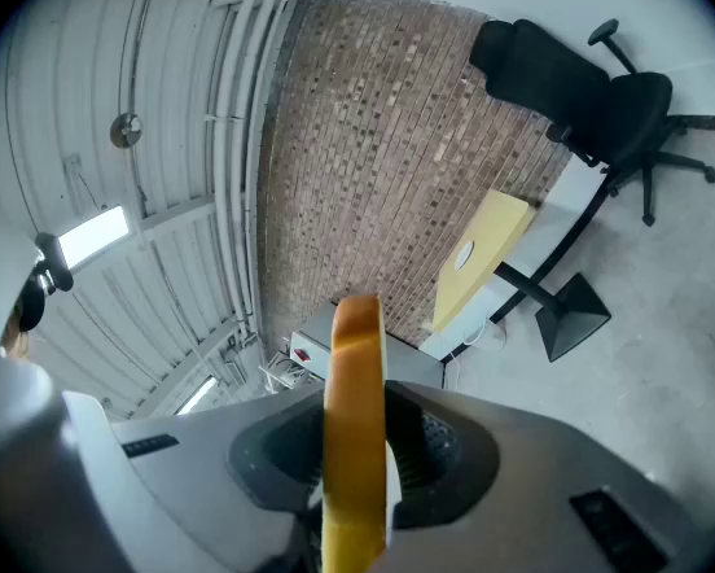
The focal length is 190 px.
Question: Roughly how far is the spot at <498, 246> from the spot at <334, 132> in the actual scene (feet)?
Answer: 5 ft

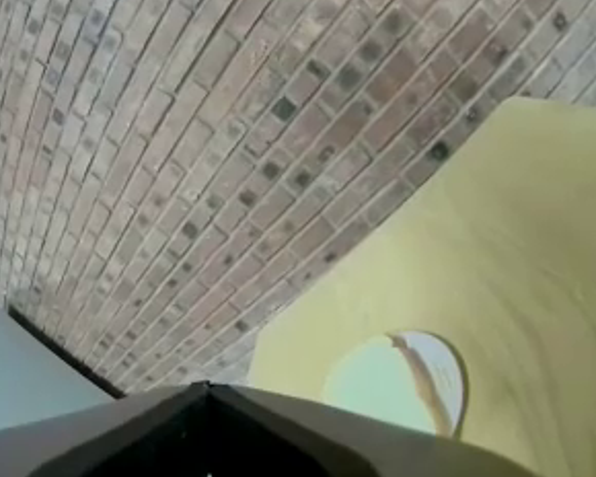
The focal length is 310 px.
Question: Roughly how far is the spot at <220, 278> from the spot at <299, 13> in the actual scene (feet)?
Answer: 2 ft

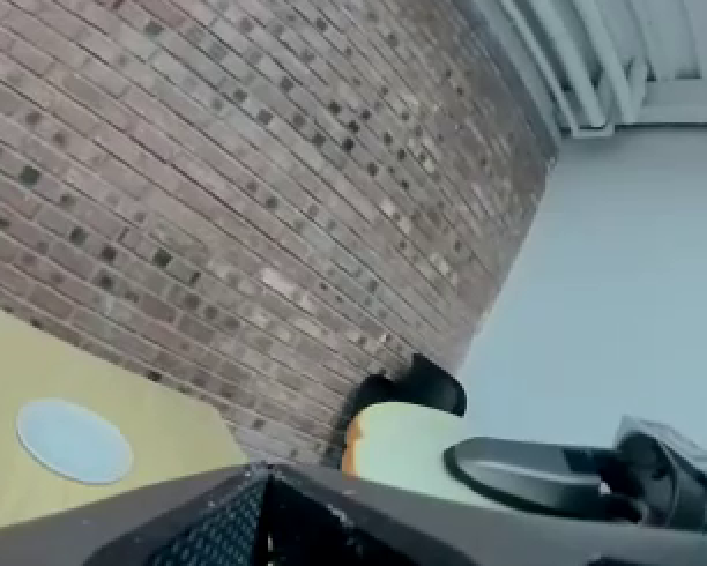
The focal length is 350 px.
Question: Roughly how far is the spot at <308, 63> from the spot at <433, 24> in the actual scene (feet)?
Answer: 2 ft

